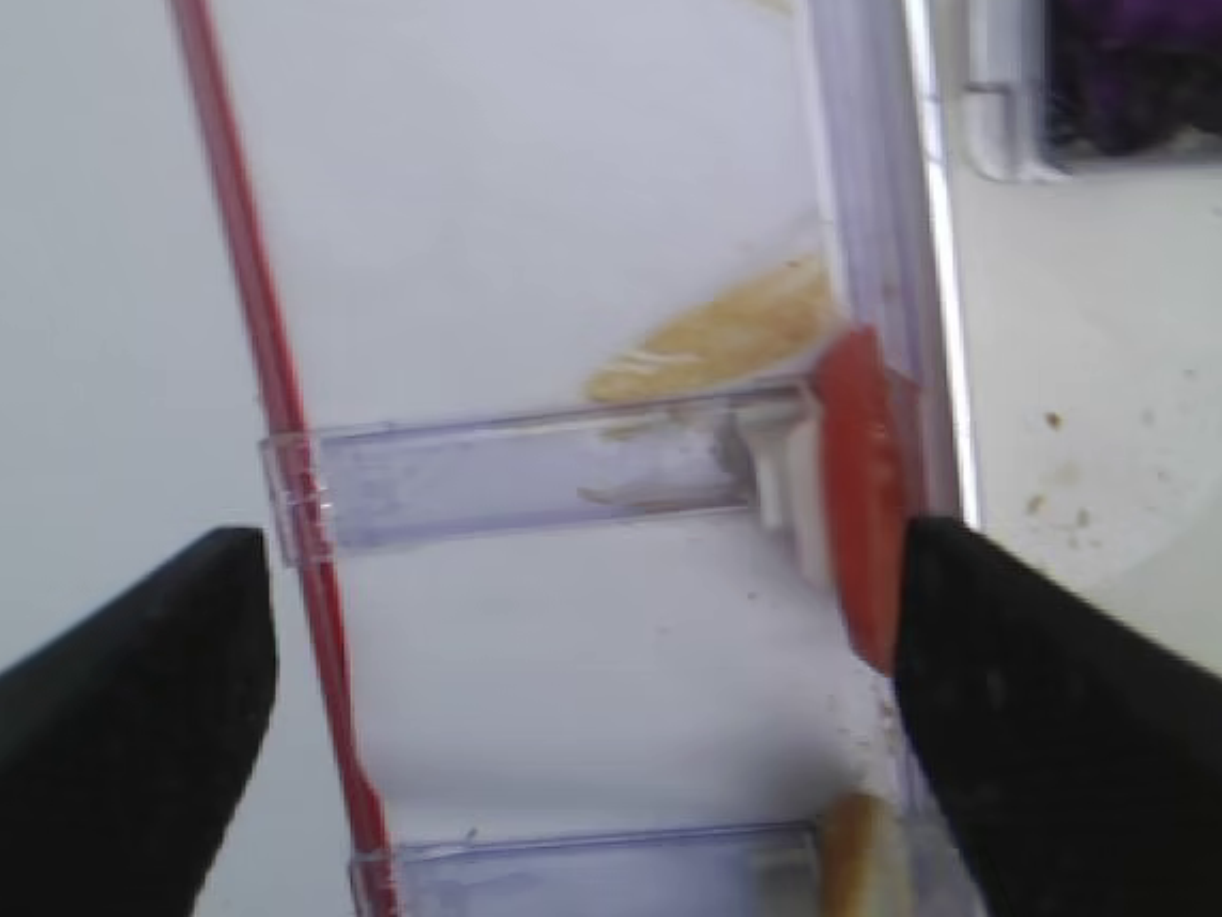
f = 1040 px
**Question:** Let me know the length of the red tomato slice located at 859,445. Give it in centimetres. Just the number.
**Answer:** 8.0

**Question:** How about the red tomato slice located at 859,445, does it exceed 0.8 cm across?
**Answer:** Yes

**Question:** what depth is the red tomato slice located at 859,445 at
Give it in centimetres. Just the number.
**Answer:** 23.3

